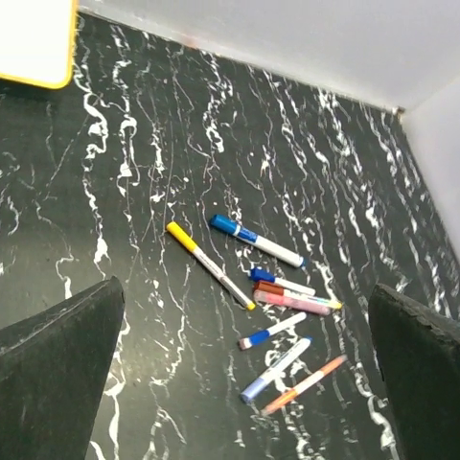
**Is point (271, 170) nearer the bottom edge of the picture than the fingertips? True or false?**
false

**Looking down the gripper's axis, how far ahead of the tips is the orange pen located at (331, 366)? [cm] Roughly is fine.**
13 cm

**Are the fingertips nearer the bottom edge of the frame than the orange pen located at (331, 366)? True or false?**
false

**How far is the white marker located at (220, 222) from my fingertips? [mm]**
375 mm

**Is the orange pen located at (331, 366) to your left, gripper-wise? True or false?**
false

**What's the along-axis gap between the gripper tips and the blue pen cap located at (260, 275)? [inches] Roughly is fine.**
8 in

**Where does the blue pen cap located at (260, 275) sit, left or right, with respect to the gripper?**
right

